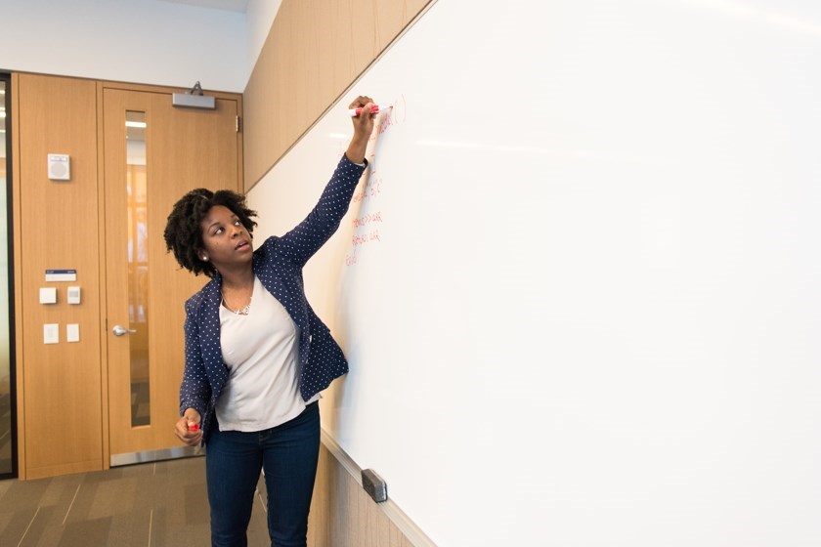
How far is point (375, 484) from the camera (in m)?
1.274
